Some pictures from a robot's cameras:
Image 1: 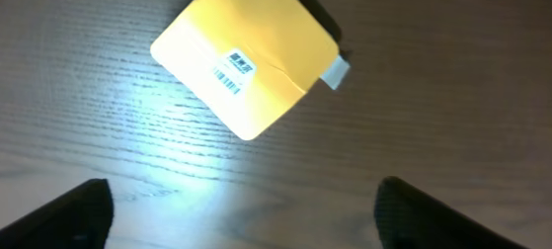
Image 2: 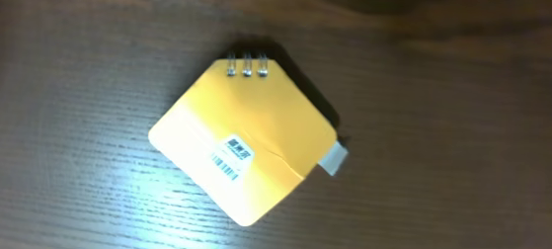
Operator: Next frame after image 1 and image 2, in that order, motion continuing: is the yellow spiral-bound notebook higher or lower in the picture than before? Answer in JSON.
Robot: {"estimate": "lower"}
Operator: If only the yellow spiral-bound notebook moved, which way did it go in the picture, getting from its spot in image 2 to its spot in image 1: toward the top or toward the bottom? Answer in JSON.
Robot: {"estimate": "toward the top"}
